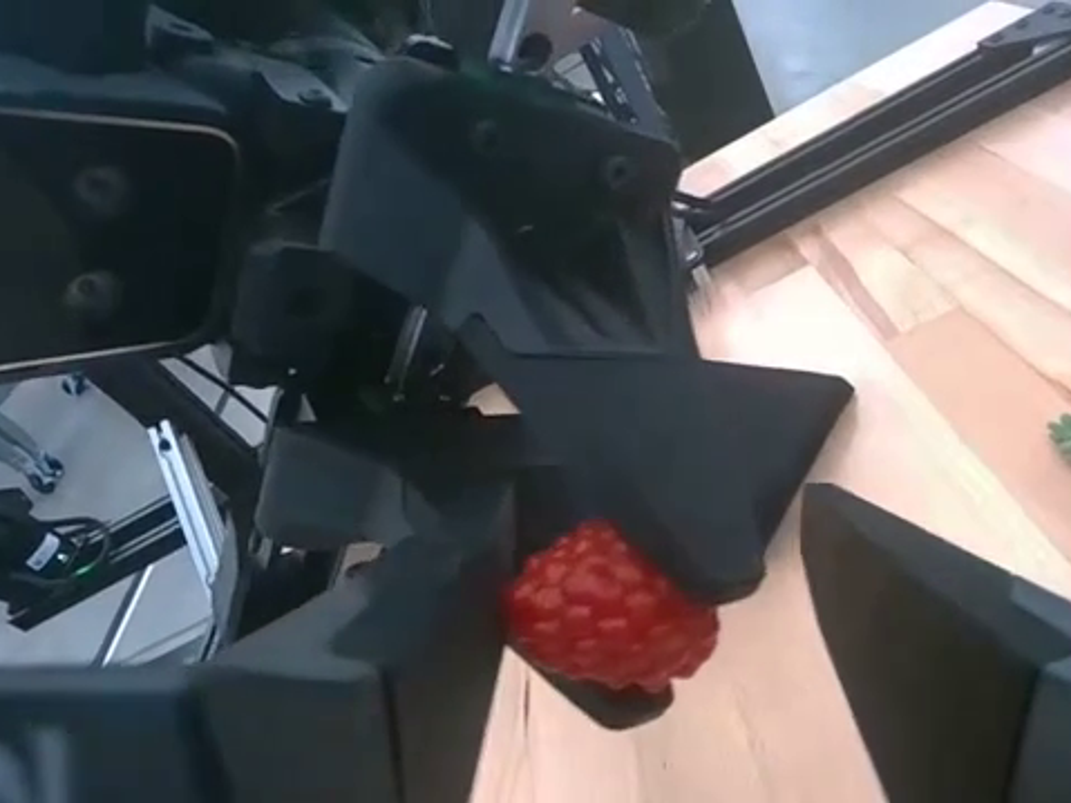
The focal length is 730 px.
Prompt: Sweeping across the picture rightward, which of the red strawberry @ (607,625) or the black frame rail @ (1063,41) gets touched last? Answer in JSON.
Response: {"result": "the black frame rail"}

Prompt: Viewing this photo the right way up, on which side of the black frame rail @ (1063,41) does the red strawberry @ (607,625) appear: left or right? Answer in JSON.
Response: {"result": "left"}

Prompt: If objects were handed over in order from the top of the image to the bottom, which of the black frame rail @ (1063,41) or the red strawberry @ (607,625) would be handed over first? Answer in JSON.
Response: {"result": "the black frame rail"}

